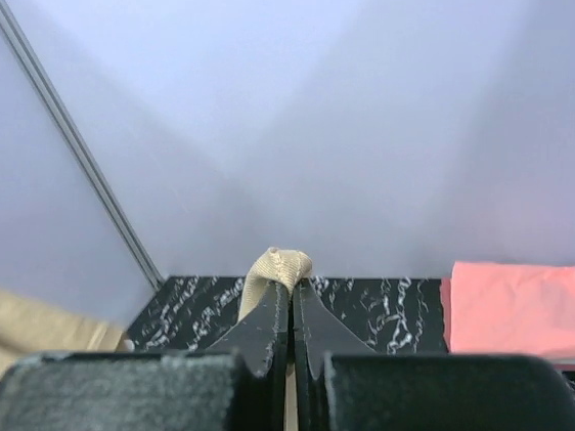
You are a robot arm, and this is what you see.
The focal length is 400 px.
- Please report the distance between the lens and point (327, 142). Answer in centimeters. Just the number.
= 81.6
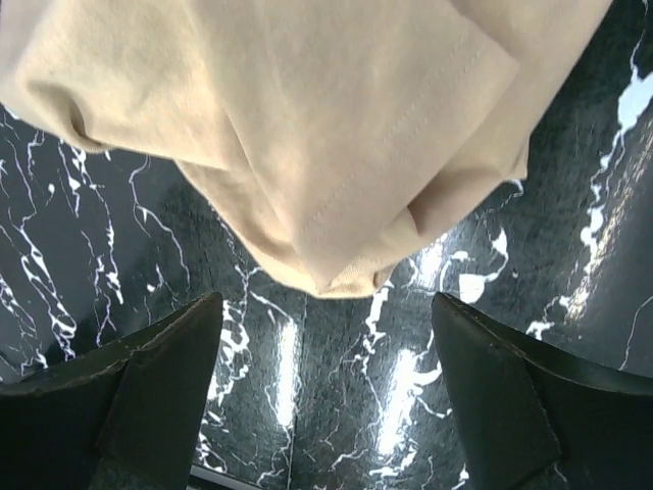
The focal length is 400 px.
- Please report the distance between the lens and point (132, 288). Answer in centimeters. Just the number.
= 28.2
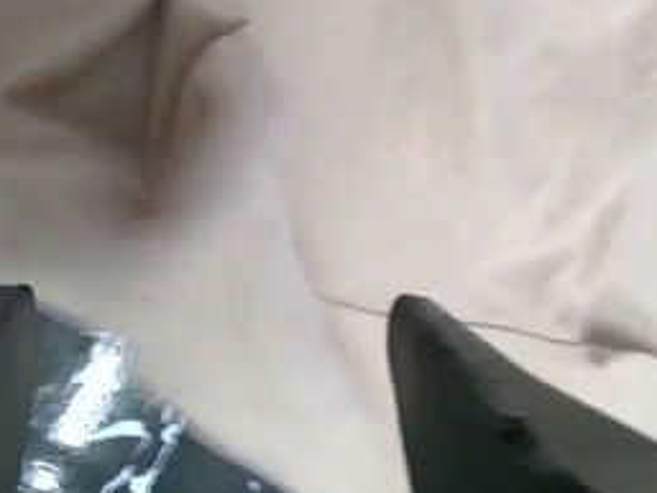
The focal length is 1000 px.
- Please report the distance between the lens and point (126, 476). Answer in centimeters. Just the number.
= 28.5
